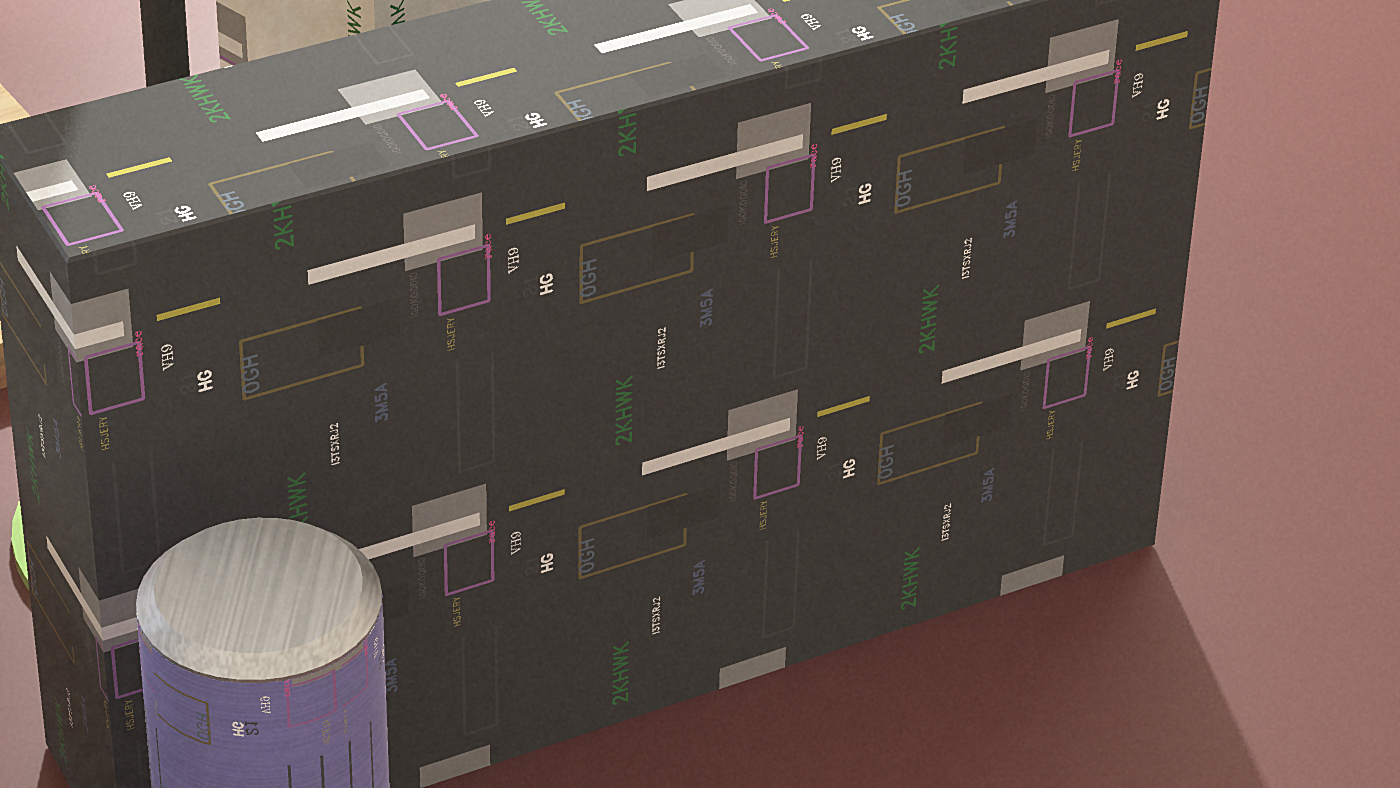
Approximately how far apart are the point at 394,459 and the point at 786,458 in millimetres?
112

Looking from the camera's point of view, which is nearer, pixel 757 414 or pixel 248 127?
pixel 248 127

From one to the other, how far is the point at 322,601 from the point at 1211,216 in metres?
0.437

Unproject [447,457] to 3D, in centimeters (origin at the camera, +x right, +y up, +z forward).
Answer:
(-6.0, -1.5, 94.0)

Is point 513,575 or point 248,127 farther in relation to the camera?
point 513,575

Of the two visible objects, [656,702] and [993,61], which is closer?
[993,61]

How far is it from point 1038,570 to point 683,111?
21.1 centimetres

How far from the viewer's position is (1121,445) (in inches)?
41.41

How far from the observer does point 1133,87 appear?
0.978m

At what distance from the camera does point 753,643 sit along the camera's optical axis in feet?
3.371

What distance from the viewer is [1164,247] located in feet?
3.333

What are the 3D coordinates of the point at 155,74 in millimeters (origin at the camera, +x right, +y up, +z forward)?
(-150, 88, 1093)

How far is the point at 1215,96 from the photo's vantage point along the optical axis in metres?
1.259

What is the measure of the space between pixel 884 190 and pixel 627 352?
0.074 m

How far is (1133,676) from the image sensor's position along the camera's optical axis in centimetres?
104.0

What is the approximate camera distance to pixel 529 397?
941mm

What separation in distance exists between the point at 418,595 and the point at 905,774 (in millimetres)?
138

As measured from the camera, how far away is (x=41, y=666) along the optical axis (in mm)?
989

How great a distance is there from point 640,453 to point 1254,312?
270 mm

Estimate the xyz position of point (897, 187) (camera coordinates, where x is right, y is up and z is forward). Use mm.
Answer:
(48, 50, 959)

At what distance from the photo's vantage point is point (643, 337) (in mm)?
947
